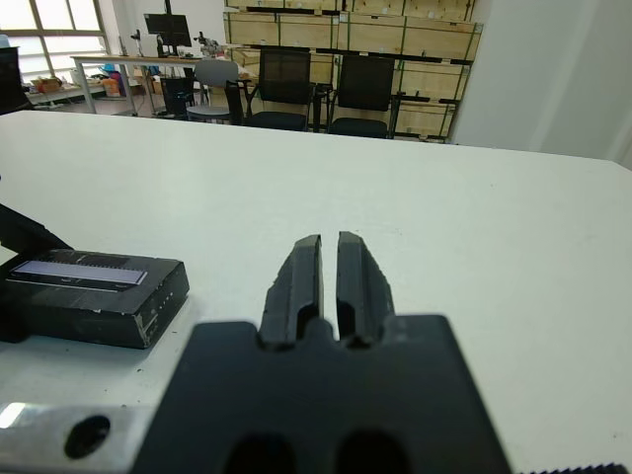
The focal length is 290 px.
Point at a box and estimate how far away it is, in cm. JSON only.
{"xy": [110, 314], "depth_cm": 15.7}
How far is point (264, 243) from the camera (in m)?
0.261
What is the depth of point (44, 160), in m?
0.394
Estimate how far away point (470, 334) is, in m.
0.191
